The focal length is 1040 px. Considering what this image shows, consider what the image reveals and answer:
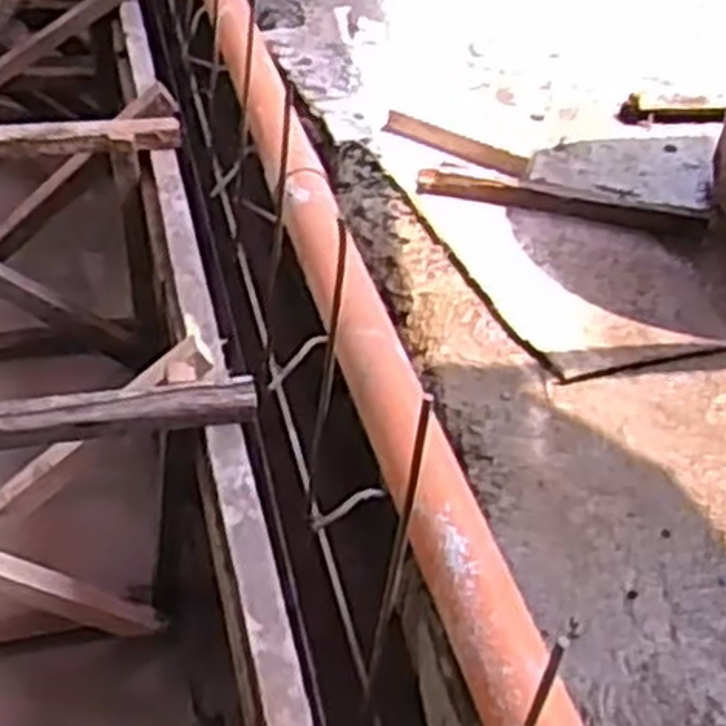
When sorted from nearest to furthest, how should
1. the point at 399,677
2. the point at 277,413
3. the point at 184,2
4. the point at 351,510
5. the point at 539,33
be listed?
the point at 399,677 → the point at 351,510 → the point at 277,413 → the point at 539,33 → the point at 184,2

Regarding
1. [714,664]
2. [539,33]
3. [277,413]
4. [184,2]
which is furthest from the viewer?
[184,2]

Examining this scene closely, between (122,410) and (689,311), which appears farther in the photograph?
(689,311)

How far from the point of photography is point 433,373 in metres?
1.351

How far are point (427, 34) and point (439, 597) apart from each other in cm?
123.0

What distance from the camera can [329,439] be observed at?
1378 mm

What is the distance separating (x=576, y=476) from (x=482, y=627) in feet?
0.960

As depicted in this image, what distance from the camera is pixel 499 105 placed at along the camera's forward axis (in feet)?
5.792

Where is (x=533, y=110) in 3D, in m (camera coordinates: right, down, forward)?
(0.288, -0.427, 1.758)

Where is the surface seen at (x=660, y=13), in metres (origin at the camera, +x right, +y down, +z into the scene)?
(0.583, -0.687, 2.046)

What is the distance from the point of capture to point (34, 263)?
2.506 meters

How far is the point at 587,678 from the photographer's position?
1031 mm

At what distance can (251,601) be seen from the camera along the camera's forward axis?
44.85 inches

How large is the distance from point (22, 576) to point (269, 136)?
0.729 meters

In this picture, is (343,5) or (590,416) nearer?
(590,416)

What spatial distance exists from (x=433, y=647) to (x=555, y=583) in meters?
0.148

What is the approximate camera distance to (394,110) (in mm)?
1713

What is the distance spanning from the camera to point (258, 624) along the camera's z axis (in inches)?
43.98

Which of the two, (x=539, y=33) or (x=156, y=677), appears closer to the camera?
(x=156, y=677)

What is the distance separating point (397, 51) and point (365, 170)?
38.6cm

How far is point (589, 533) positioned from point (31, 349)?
1.265 metres

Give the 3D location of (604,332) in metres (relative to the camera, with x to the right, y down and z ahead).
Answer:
(0.315, -0.040, 1.368)

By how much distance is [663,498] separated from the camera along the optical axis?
3.923ft
